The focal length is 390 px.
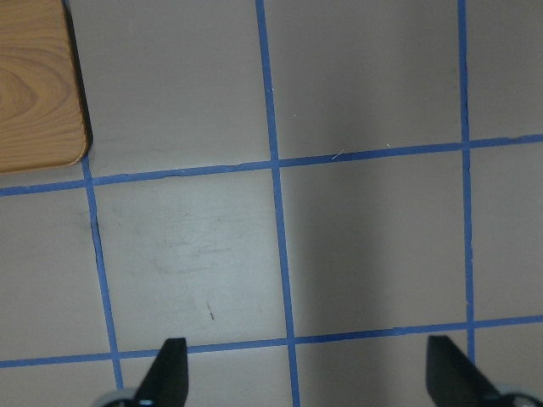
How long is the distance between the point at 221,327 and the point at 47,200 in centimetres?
28.1

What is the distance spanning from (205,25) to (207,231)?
25.5cm

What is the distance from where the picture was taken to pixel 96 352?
0.533 m

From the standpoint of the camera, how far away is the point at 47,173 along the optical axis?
0.502 m

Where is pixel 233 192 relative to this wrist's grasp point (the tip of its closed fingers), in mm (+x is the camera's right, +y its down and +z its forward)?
(-65, -71, 343)

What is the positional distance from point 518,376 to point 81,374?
1.964ft

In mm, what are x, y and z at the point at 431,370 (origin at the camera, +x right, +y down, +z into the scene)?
(56, 61, 142)

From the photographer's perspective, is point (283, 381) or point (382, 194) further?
point (283, 381)

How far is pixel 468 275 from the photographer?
1.685ft

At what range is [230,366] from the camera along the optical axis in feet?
1.750

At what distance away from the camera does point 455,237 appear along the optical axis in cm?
50.7

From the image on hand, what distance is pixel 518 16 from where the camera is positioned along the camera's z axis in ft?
1.547

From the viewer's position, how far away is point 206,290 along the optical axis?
0.520 m

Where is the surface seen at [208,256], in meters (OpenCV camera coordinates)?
(-0.088, 0.071, 0.514)

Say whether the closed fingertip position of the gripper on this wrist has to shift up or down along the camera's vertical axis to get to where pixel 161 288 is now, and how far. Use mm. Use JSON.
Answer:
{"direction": "down", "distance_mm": 56}

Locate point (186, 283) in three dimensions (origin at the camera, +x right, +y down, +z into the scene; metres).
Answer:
(-0.118, 0.107, 0.519)

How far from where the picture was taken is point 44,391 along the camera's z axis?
542mm

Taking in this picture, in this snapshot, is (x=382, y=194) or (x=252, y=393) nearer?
(x=382, y=194)

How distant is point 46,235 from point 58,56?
0.228 meters

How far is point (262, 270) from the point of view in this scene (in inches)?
20.31

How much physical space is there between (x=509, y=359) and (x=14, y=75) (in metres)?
0.741

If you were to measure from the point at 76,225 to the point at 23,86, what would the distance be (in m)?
0.185

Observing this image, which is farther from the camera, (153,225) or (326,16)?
(153,225)

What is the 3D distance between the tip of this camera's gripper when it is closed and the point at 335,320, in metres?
0.382

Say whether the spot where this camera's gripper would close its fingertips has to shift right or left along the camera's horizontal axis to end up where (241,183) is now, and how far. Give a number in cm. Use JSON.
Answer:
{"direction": "left", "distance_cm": 5.5}
